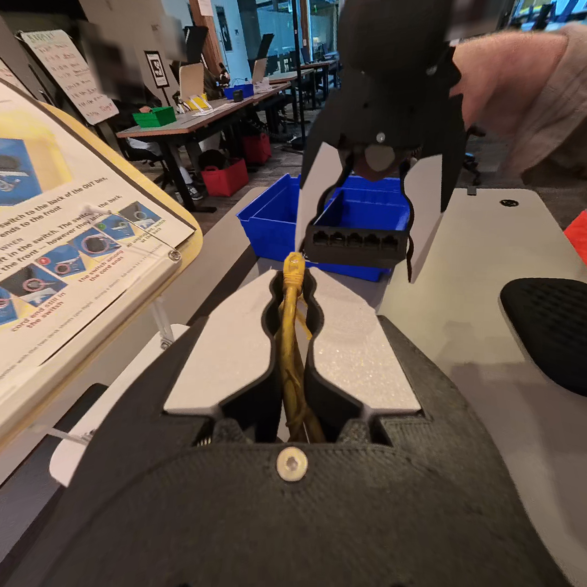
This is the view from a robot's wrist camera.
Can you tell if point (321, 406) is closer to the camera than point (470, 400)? Yes.
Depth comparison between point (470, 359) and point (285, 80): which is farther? Point (285, 80).
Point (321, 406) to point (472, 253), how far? 52.1 cm.
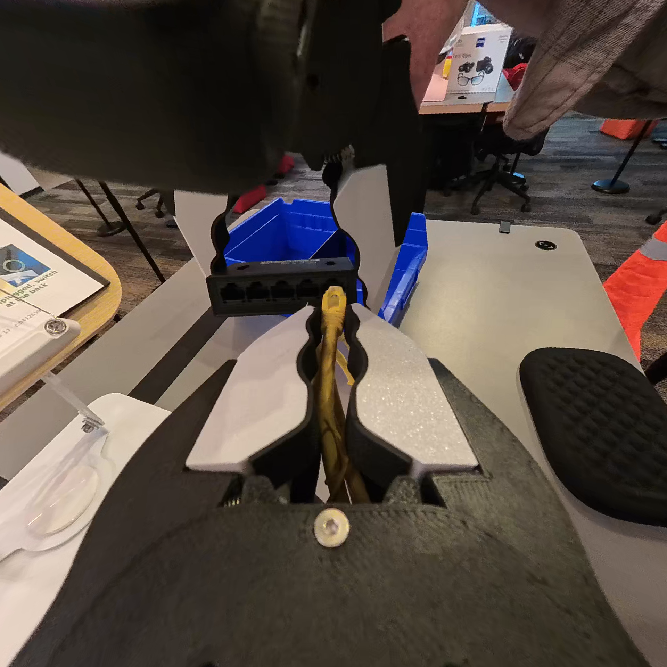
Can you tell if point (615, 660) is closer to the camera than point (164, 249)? Yes.
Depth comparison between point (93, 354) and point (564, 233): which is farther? Point (564, 233).
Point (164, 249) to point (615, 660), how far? 266.3 cm.
